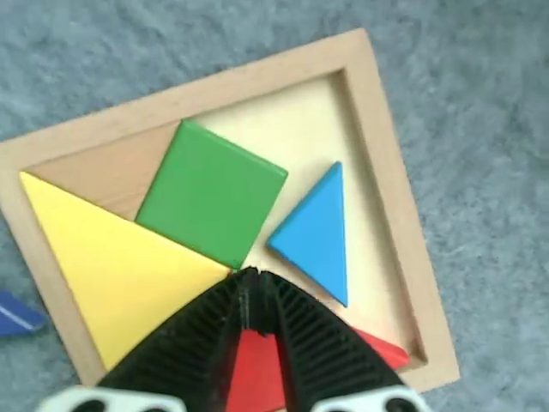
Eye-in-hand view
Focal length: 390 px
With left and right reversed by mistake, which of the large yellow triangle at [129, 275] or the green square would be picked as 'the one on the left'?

the green square

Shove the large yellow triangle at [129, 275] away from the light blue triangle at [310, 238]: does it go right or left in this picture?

left

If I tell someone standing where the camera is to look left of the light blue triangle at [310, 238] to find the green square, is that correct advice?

yes

